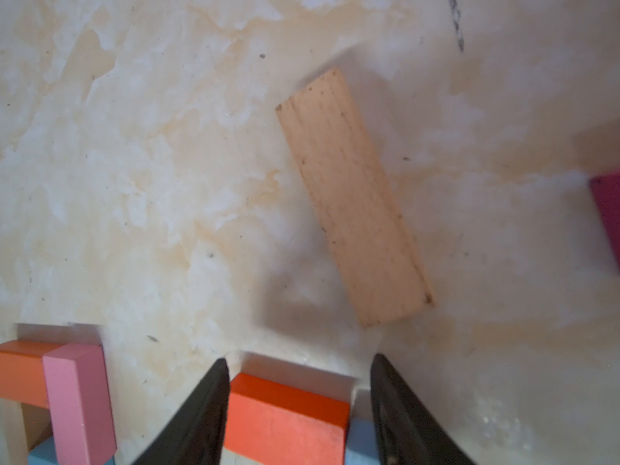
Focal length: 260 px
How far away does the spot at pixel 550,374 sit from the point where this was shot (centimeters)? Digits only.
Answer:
8.5
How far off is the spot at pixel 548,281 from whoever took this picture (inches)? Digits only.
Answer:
3.3
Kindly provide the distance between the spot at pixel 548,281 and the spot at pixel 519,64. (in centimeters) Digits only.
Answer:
6.0
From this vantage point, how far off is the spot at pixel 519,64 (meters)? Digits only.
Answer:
0.080
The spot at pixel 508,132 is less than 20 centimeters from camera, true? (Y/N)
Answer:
Y.
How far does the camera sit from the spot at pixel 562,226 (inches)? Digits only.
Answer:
3.2
